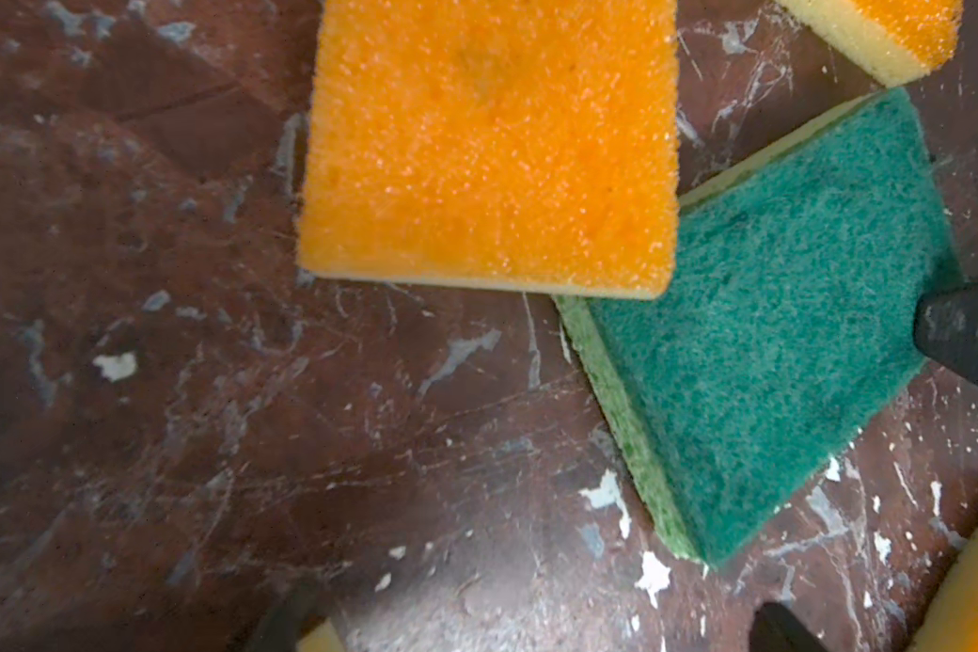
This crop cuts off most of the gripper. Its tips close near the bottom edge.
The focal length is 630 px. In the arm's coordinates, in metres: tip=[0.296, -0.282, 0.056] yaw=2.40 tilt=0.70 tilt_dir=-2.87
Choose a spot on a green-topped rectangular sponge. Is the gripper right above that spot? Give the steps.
Green-topped rectangular sponge: at (743, 373)
Where the gripper would land: (427, 557)
Error right in the image ≈ 0.070 m
Error up in the image ≈ 0.036 m
Image right, in the arm's axes = (cos(yaw), sin(yaw)) = (cos(2.40), sin(2.40)) = (-0.737, 0.675)
Image up, in the arm's axes = (-sin(yaw), cos(yaw)) = (-0.675, -0.737)
Move = error right × image right + error up × image up = 0.070 × (-0.737, 0.675) + 0.036 × (-0.675, -0.737) = (-0.076, 0.021) m
Target = tip + move = (0.296, -0.282) + (-0.076, 0.021) = (0.220, -0.261) m
Length of the move = √((-0.076)² + 0.021²) = 0.079 m
Lined up (within 0.02 m)? 0.079 ≥ 0.02, so no
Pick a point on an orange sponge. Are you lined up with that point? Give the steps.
Orange sponge: at (492, 135)
Where the gripper would land: (427, 557)
Error right in the image ≈ 0.003 m
Error up in the image ≈ 0.079 m
Image right, in the arm's axes = (cos(yaw), sin(yaw)) = (cos(2.40), sin(2.40)) = (-0.737, 0.675)
Image up, in the arm's axes = (-sin(yaw), cos(yaw)) = (-0.675, -0.737)
Move = error right × image right + error up × image up = 0.003 × (-0.737, 0.675) + 0.079 × (-0.675, -0.737) = (-0.056, -0.056) m
Target = tip + move = (0.296, -0.282) + (-0.056, -0.056) = (0.240, -0.338) m
Length of the move = √((-0.056)² + (-0.056)²) = 0.079 m
Lined up (within 0.02 m)? 0.079 ≥ 0.02, so no
